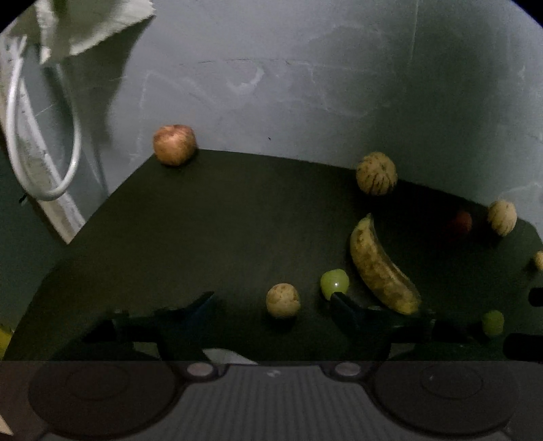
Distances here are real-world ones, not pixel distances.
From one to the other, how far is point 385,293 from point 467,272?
13.2 centimetres

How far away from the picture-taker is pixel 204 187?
31.0 centimetres

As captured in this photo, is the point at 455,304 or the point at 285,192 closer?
the point at 455,304

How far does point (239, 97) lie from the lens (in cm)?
30.5

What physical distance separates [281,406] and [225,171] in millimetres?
322

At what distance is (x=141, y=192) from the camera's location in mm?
305

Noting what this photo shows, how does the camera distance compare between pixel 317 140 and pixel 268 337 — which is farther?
pixel 317 140

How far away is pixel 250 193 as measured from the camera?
0.30 m

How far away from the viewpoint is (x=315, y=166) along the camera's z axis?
343 mm

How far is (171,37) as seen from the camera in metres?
0.25

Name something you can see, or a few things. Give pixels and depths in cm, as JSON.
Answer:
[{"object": "small tan round fruit", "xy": [283, 300], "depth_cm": 17.8}, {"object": "green grape", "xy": [334, 281], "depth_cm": 19.3}, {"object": "spotted banana", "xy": [380, 268], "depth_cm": 19.3}, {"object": "dark mat", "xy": [221, 221], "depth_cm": 26.9}]

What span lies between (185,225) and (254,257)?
9.0 cm

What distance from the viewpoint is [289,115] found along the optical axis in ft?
1.02

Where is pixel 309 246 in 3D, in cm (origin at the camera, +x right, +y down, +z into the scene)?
(3.3, 1.1, 24.6)

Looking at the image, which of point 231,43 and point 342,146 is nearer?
point 231,43

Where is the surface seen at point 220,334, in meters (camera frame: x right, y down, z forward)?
(-0.043, 0.079, 0.183)

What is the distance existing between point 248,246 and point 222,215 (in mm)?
56

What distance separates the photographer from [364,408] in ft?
0.14
